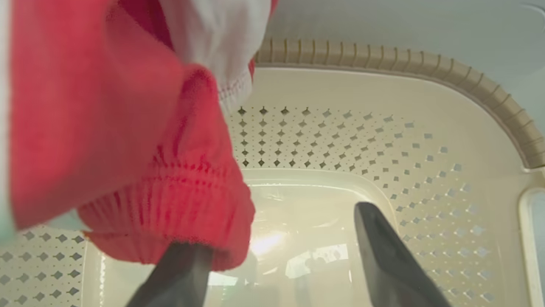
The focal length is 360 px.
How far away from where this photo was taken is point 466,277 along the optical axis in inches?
6.75

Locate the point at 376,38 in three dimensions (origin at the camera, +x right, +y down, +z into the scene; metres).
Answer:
(0.065, -0.072, 0.226)

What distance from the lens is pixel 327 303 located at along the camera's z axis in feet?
0.804

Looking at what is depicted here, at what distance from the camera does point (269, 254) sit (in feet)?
0.823

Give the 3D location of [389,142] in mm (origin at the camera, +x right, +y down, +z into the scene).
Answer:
(69, -7, 209)

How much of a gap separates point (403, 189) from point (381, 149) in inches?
1.09

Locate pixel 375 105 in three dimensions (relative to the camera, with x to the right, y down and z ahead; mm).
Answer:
(56, -26, 194)

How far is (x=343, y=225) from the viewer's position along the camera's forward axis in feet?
0.845

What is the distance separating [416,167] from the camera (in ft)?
0.660

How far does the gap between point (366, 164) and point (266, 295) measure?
114 mm

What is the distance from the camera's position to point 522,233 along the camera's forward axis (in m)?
0.151

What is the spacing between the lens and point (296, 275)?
25.0 cm

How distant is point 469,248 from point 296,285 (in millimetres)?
120

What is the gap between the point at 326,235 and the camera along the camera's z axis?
0.840ft

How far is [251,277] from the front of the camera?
0.808ft
